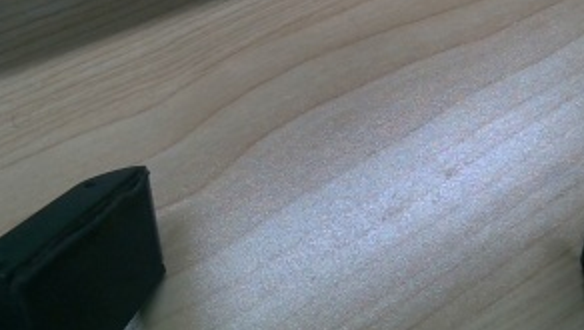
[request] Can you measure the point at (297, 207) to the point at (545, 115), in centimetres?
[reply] 7.0
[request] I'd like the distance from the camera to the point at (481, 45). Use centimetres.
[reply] 12.0
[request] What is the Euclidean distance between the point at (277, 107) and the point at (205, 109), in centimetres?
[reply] 1.9
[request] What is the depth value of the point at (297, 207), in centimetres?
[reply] 10.4
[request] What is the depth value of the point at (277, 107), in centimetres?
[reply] 11.6
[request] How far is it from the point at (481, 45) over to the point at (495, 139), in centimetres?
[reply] 3.0
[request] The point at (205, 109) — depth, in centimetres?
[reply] 11.8
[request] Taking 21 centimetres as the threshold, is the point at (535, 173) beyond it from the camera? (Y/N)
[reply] N
